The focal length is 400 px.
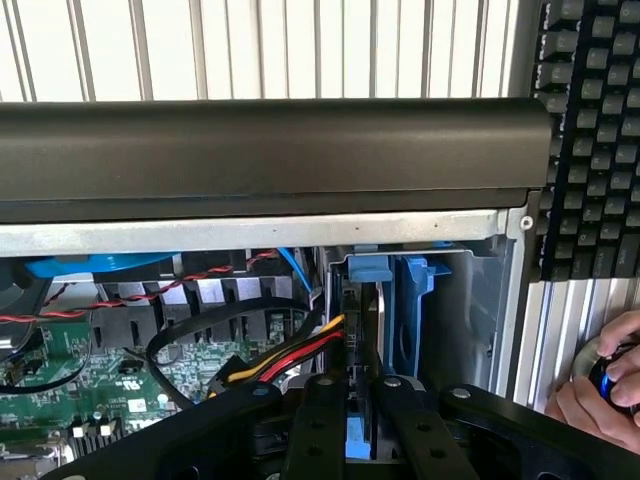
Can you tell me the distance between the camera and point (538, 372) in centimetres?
37.1

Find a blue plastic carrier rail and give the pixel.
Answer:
[410,311]

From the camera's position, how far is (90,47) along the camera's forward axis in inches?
10.59

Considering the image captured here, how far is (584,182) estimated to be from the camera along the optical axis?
0.285 meters

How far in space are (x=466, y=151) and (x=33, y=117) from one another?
0.140 m

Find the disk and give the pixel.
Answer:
(359,435)

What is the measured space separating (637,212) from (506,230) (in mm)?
234

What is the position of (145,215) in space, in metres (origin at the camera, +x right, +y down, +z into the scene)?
(-0.057, -0.009, 0.129)

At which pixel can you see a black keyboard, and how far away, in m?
(590,131), 0.276 m

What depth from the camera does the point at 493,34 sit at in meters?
0.286

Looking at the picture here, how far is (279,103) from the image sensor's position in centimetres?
13.0

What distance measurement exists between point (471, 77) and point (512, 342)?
0.717 feet

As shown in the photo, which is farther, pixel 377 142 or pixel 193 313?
pixel 193 313

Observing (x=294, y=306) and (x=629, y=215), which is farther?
(x=629, y=215)

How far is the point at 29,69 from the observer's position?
26.9 cm

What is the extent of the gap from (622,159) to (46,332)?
0.448 m

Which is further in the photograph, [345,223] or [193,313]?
[193,313]

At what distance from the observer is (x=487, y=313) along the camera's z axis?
0.175 meters

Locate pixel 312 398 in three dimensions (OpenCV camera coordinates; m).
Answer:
(-0.002, 0.038, 0.097)

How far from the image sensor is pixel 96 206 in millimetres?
127
